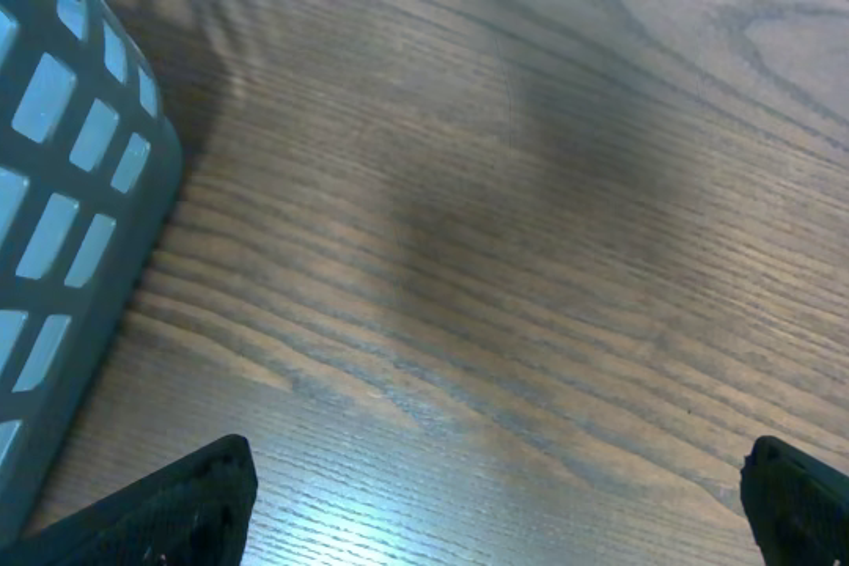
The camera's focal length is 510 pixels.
fingers to the grey plastic lattice basket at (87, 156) forward along the gripper's axis	9 centimetres
the grey plastic lattice basket in-plane fingertip correction	13 centimetres left and 4 centimetres up
